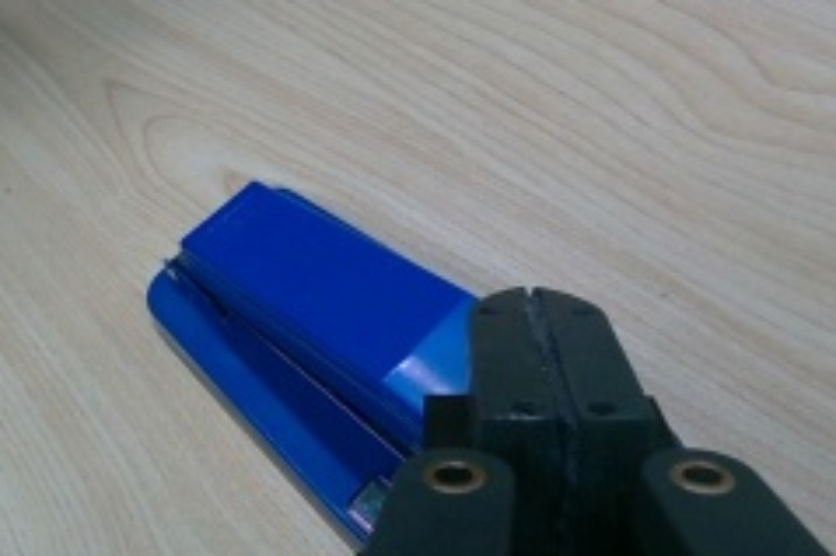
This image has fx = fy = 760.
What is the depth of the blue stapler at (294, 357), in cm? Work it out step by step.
Physical size ≈ 4.9 cm
Edge pixels: (248, 425), (373, 243)
Size in pixels = √((373 − 248)² + (425 − 243)²) = 221 px
Distance from the camera = focal length × physical size ÷ size in pixels = 760 × 4.9 ÷ 221 = 16.9 cm
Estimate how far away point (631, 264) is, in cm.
18.5
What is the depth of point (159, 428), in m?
0.179
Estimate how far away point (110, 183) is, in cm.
22.9
